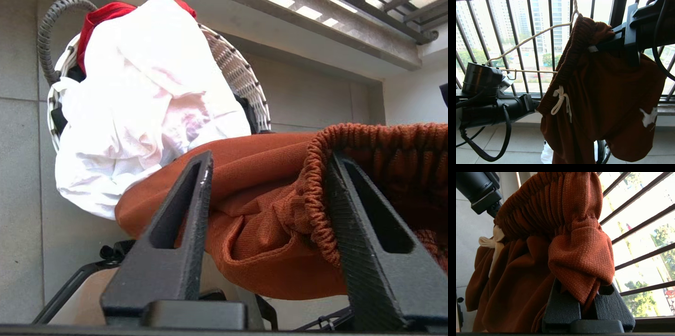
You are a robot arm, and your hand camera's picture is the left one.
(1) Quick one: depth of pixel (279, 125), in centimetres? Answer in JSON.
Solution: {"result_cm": 127.4}
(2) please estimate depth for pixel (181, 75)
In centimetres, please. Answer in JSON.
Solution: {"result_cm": 47.2}
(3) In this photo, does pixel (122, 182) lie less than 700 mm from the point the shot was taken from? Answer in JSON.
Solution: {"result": true}
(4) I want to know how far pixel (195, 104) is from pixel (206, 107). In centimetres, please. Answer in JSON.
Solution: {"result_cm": 1.9}
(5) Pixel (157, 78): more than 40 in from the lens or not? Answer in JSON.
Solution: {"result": false}
